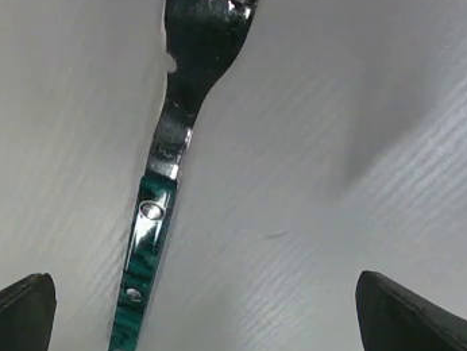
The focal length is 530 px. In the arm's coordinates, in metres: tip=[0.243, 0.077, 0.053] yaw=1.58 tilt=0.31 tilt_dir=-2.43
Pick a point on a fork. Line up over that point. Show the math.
Fork: at (166, 185)
Going straight down, the gripper lands at: (229, 203)
Offset right in the image ~ -0.020 m
Offset up in the image ~ 0.008 m
Image right, in the arm's axes = (cos(yaw), sin(yaw)) = (cos(1.58), sin(1.58)) = (-0.009, 1.000)
Image up, in the arm's axes = (-sin(yaw), cos(yaw)) = (-1.000, -0.009)
Move = offset right * image right + offset up * image up = -0.020 * (-0.009, 1.000) + 0.008 * (-1.000, -0.009) = (-0.008, -0.020) m
Target = tip + move = (0.243, 0.077) + (-0.008, -0.020) = (0.235, 0.057) m
Distance to move = sqrt((-0.008)**2 + (-0.020)**2) = 0.022 m
Lined up before moving (within 0.02 m)? 0.022 >= 0.02, so no
